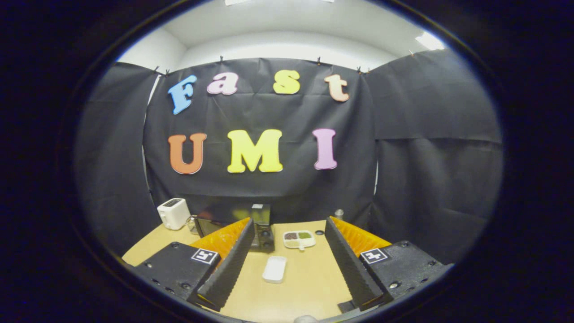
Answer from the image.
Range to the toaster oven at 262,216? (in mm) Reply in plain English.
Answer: I'd say 576 mm.
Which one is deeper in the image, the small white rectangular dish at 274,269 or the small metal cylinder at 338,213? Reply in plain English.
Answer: The small metal cylinder is further away.
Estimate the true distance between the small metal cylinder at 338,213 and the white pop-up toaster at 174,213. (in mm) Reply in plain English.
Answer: roughly 886 mm
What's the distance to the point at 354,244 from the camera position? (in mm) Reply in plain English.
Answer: The camera is 86 mm from the point at 354,244.
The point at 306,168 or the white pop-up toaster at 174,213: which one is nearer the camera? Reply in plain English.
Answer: Closer: the white pop-up toaster at 174,213
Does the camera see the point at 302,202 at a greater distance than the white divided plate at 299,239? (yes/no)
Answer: yes
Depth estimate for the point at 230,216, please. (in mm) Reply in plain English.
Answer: Somewhere near 549 mm.
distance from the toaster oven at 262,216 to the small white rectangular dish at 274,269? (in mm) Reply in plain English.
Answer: Around 275 mm.
